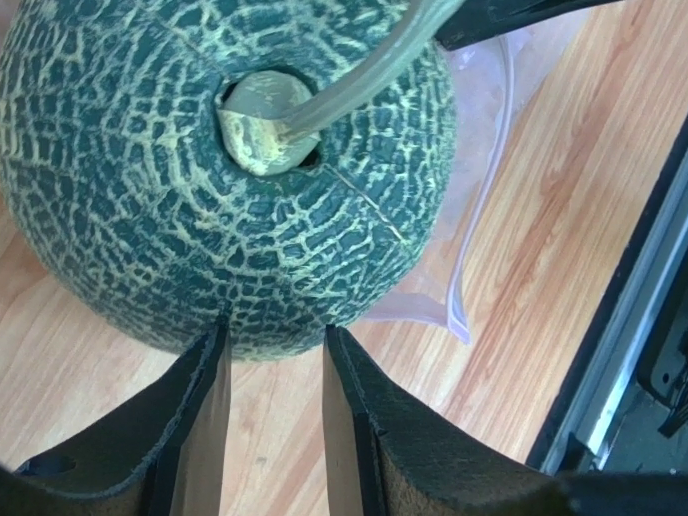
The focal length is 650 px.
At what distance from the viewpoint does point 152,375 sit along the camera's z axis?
233mm

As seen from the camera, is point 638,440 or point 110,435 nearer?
point 110,435

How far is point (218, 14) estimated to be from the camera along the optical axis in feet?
0.409

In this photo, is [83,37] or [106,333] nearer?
[83,37]

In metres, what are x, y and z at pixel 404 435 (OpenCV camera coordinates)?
(0.008, 0.023, 0.085)

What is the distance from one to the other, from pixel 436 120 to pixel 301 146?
0.035 metres

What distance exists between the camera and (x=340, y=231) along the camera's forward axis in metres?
0.137

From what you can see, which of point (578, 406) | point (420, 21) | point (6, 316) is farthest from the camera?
point (578, 406)

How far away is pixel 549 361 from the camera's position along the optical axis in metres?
0.357

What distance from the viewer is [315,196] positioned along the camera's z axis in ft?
0.436

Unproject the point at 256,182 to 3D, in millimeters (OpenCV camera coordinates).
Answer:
(-18, -15, 129)

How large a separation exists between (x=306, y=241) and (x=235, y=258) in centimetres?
1.5

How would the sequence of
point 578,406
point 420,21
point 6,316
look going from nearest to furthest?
1. point 420,21
2. point 6,316
3. point 578,406

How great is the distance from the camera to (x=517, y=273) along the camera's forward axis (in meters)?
0.338

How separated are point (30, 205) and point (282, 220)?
0.056 metres

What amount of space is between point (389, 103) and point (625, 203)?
0.950ft

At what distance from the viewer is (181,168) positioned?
0.125m

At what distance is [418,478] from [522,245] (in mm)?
285

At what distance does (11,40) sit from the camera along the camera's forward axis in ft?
0.447

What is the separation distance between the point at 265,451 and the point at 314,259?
0.492 ft

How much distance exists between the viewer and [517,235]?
0.336 m

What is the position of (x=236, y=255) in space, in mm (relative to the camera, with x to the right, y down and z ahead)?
(-22, -1, 131)

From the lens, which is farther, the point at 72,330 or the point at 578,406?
the point at 578,406
